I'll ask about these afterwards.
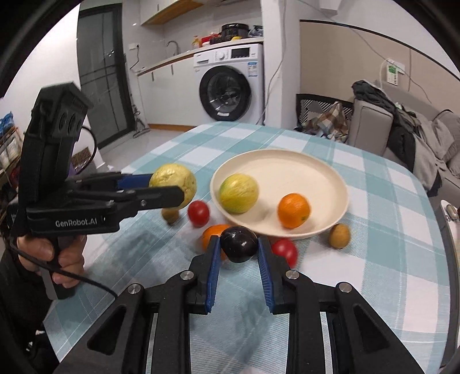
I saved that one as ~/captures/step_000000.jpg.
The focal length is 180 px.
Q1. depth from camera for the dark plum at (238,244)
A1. 11.3 cm

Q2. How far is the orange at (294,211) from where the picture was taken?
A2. 18.3 cm

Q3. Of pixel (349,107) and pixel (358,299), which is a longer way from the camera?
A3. pixel (349,107)

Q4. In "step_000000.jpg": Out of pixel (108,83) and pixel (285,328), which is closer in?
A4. pixel (285,328)

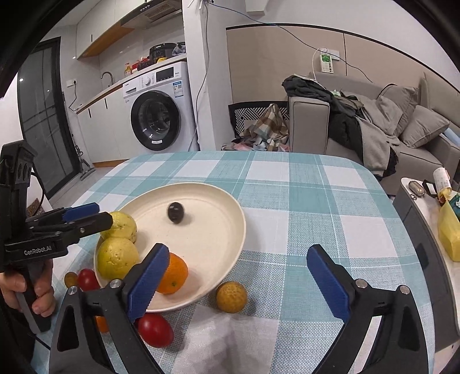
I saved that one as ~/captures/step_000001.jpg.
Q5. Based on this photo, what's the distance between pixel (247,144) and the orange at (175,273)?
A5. 143.4 cm

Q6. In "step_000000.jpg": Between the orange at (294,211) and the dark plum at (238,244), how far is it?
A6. 9.4 cm

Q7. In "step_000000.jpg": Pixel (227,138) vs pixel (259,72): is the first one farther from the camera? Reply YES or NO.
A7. NO

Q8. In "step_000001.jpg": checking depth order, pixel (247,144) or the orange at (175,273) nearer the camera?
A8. the orange at (175,273)

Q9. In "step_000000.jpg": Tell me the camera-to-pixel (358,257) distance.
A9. 16.6 cm

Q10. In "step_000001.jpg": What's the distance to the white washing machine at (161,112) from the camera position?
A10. 130.5 cm

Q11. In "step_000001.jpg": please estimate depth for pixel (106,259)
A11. 13.1 cm

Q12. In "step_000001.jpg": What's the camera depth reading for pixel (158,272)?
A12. 8.7 cm

